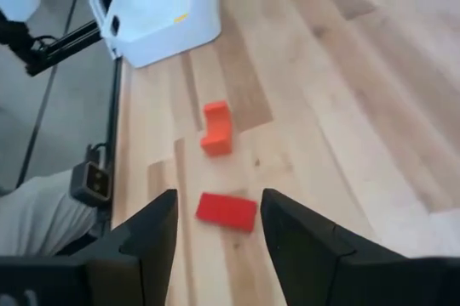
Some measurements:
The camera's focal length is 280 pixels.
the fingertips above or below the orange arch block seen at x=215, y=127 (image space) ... below
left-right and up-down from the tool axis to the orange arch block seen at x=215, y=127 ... 2 cm right / 3 cm down
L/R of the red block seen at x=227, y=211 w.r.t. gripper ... right
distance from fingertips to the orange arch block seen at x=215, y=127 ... 24 cm
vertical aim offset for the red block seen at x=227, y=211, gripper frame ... 10 cm down
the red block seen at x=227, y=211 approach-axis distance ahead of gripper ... 15 cm
